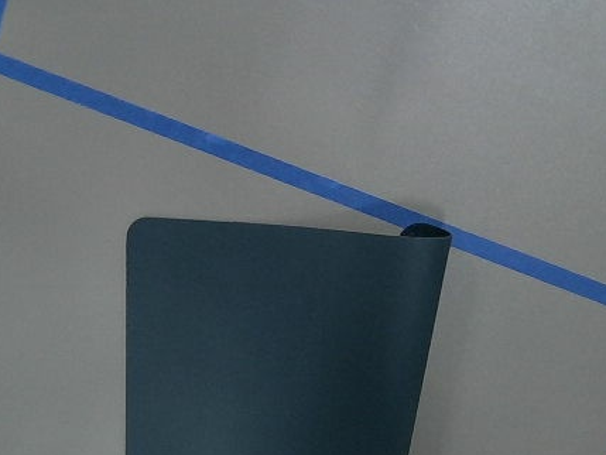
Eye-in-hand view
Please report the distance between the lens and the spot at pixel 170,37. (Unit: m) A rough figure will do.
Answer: 0.33
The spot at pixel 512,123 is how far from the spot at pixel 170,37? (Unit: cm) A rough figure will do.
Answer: 18
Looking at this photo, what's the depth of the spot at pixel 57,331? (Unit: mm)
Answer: 349
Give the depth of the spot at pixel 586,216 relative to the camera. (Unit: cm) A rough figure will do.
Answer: 34
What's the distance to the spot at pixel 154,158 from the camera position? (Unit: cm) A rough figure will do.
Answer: 34
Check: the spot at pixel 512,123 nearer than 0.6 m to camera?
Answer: Yes
